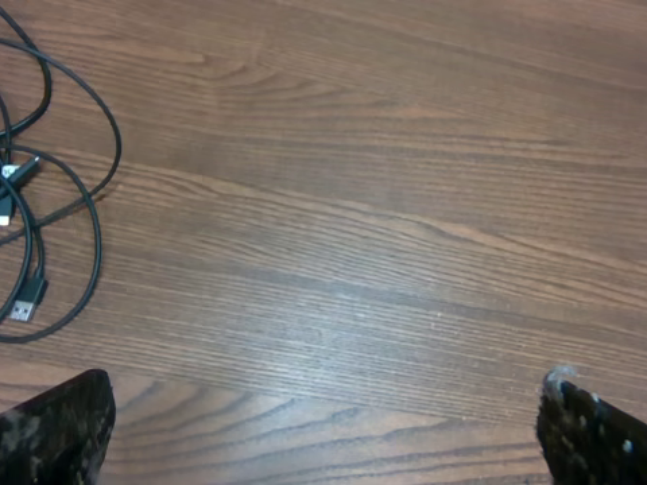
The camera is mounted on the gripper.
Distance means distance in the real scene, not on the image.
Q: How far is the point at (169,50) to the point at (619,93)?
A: 0.488 meters
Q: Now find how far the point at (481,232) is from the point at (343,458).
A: 0.223 meters
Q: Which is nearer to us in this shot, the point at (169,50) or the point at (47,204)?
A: the point at (47,204)
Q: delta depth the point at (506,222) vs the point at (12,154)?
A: 0.060 meters
